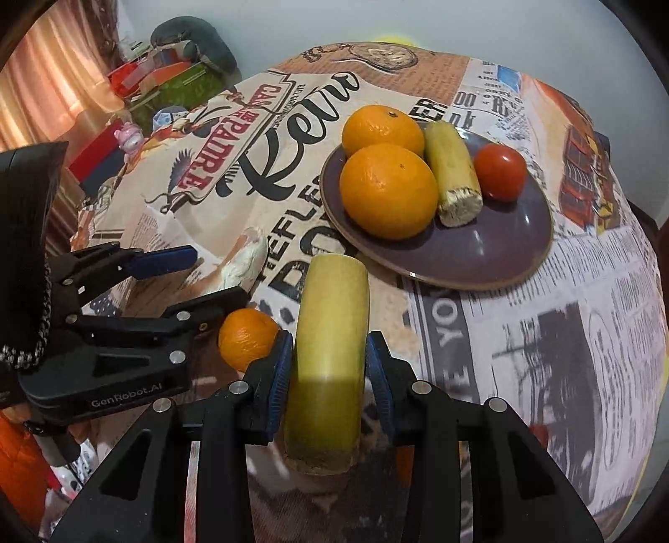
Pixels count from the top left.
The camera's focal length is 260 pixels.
pixel [271, 72]/pixel [320, 333] farther from lens: pixel [271, 72]
pixel [254, 79] farther than pixel [167, 263] by (meters): 0.164
pixel [313, 366] camera distance (meters): 0.108
measured depth of pixel [168, 97] (meters): 0.881
point-to-point distance pixel [167, 263]–pixel [320, 333] (meters): 0.127
pixel [298, 204] distance to camera (meters): 0.200
